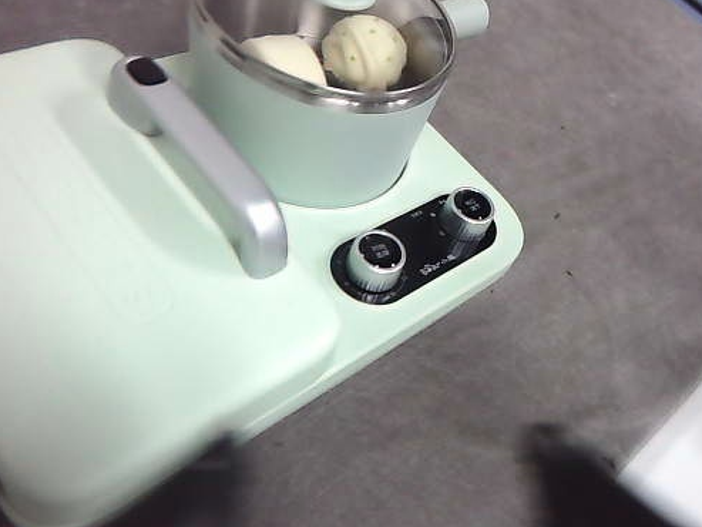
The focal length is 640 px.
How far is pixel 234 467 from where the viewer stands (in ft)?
0.348

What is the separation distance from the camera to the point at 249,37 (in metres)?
0.426

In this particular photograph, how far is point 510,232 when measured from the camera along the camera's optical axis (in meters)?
0.444

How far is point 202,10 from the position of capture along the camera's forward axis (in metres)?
0.355

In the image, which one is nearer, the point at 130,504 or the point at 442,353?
the point at 130,504

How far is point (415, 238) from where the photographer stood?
0.416 m

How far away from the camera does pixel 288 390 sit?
32.3 centimetres

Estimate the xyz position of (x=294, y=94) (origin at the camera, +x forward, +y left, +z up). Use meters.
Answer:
(0.347, 0.030, 0.089)

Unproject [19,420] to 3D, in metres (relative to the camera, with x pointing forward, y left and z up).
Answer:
(0.268, 0.133, -0.064)

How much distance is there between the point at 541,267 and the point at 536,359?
9.0 cm

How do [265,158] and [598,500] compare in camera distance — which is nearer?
[598,500]

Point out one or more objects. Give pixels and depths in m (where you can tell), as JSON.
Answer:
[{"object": "ridged speckled bun", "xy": [362, 49], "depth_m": 0.416}, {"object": "steamer", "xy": [309, 136], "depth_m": 0.367}, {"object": "smooth cream bun", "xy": [282, 57]}]

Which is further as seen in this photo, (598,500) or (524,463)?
(524,463)

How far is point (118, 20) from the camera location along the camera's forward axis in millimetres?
562

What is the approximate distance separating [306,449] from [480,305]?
175 mm

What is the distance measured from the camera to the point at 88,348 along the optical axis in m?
0.292

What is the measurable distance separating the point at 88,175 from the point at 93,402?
127 mm

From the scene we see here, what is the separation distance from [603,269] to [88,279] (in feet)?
1.308
